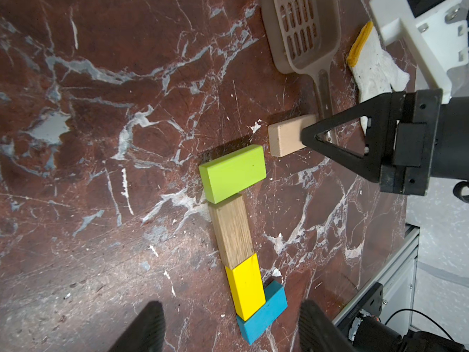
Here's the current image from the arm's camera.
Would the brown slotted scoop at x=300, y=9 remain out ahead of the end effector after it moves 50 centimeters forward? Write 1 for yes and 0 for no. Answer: 0
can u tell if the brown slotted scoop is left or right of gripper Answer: Right
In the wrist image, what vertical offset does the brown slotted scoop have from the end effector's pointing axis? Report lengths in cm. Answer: Up: 12.4 centimeters
